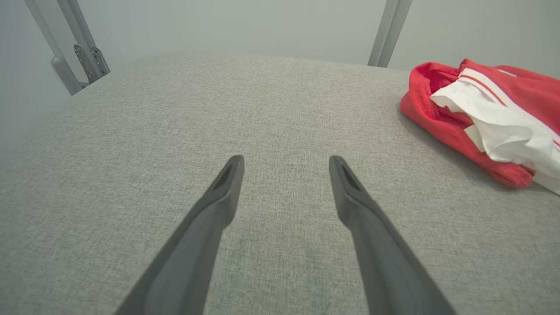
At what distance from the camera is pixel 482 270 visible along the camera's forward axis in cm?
13.8

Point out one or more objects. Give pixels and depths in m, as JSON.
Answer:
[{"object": "garment", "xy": [477, 114], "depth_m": 0.180}]

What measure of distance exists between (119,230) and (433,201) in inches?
9.54

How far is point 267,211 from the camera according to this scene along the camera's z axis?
0.531ft

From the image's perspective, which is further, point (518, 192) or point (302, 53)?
point (302, 53)

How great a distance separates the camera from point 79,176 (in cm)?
17.6

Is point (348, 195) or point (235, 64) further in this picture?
point (235, 64)

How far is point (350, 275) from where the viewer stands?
136 millimetres

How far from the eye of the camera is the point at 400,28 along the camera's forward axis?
0.615 m

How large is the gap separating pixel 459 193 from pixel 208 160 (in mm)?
220

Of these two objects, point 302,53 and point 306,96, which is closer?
point 306,96

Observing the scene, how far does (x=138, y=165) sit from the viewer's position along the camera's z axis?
0.186m

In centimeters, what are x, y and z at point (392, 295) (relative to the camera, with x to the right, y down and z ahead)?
(2.9, 3.8, 5.4)

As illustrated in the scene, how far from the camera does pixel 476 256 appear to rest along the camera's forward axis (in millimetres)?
144

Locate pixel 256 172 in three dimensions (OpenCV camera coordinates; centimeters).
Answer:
(-2.1, 2.0, 18.6)

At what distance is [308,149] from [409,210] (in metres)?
0.097

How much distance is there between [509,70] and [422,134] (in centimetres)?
13.4

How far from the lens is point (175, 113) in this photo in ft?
0.788
